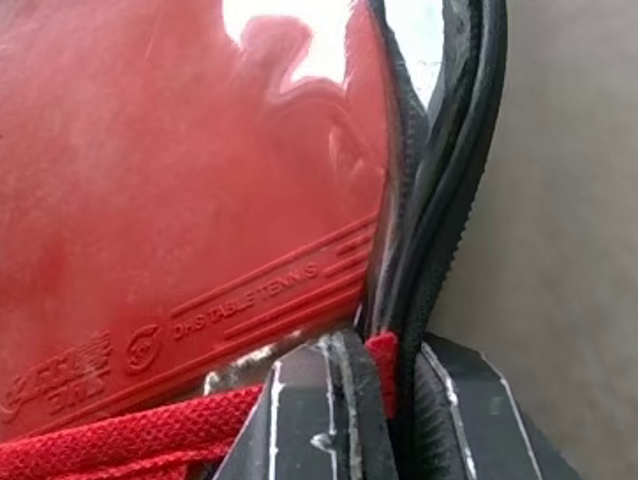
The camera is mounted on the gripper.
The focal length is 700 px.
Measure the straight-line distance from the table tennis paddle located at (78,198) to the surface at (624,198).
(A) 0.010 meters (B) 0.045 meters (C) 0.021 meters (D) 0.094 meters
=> D
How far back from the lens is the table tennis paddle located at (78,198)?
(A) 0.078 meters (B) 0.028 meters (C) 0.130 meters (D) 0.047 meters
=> C
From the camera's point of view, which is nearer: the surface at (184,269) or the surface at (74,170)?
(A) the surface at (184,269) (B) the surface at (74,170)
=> A
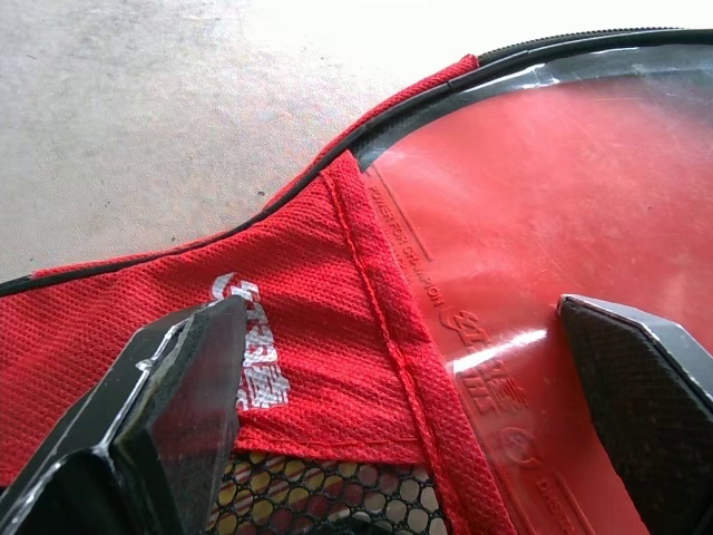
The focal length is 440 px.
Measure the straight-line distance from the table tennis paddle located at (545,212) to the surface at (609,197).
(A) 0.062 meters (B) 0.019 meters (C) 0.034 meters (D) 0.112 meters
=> B
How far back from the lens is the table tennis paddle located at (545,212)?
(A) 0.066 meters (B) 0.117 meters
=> B
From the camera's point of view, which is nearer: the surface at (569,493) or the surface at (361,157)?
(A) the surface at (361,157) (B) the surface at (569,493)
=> B
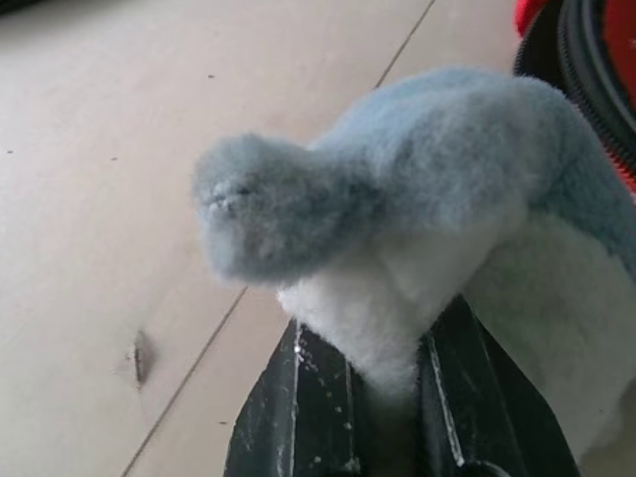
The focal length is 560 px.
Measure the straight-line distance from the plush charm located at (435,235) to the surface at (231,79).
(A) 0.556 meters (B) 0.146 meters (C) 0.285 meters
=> B
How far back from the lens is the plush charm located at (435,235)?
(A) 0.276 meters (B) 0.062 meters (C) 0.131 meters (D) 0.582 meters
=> B
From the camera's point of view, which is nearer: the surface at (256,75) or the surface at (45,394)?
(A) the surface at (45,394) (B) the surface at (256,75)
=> A
